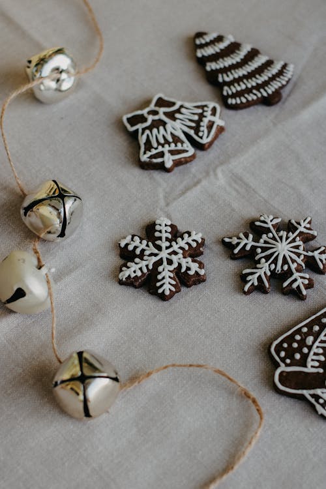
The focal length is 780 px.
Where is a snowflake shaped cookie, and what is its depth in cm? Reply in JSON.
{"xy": [162, 259], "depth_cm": 47.7}
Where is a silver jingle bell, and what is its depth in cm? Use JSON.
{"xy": [86, 385], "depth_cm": 41.8}
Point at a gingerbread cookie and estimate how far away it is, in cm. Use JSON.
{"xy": [173, 131], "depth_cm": 52.0}
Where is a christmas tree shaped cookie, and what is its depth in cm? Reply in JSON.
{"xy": [241, 71], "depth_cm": 54.4}
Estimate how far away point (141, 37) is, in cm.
56.8
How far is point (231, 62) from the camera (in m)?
0.547
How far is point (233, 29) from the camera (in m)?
0.579
